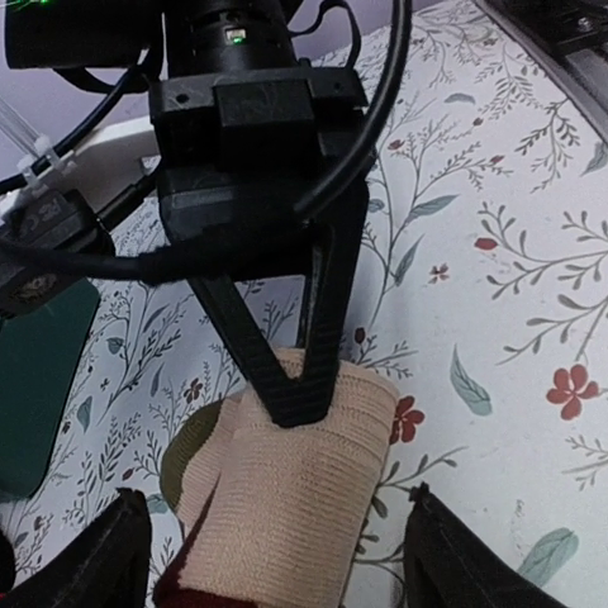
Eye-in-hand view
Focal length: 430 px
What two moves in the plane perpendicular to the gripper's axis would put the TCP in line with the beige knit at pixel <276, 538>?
0.0 centimeters right, then 1.9 centimeters down
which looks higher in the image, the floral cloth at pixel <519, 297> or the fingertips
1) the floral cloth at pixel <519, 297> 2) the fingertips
1) the floral cloth at pixel <519, 297>
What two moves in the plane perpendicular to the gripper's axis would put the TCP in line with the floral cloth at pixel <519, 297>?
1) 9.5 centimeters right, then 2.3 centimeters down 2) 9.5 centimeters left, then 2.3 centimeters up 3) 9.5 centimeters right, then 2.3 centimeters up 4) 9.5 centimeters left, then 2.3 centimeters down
3) 9.5 centimeters right, then 2.3 centimeters up
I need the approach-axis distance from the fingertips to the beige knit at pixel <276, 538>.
0.5 centimeters
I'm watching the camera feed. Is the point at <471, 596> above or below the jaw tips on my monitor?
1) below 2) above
1) below
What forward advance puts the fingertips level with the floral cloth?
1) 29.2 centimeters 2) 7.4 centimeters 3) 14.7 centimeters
2) 7.4 centimeters
